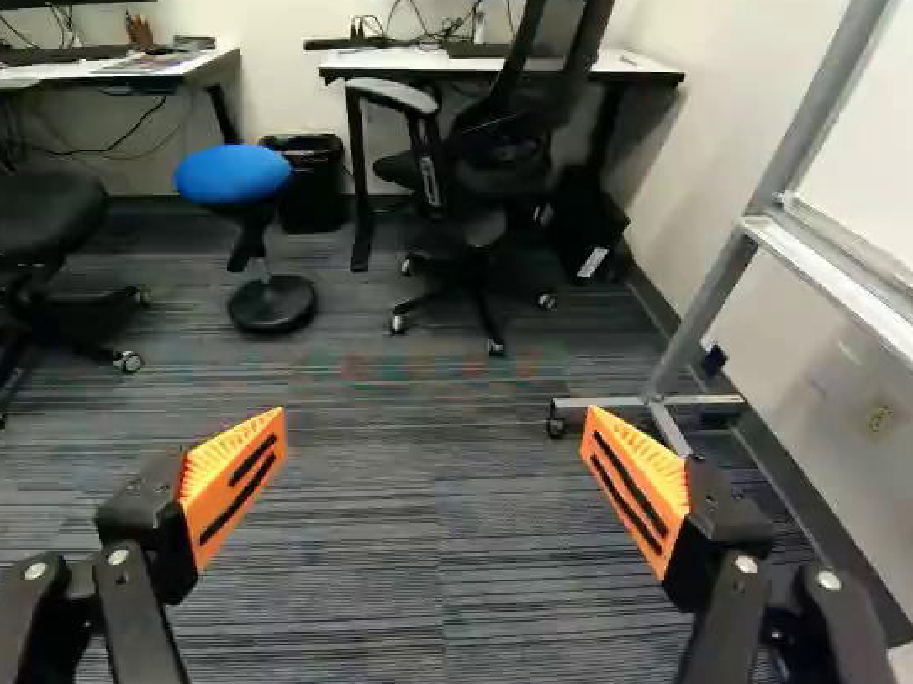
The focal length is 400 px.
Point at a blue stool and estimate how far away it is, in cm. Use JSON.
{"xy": [237, 180], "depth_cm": 106.7}
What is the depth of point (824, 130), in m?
0.620
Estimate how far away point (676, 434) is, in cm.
101.6
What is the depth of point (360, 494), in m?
1.014
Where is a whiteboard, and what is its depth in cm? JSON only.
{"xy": [876, 172], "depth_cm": 54.7}
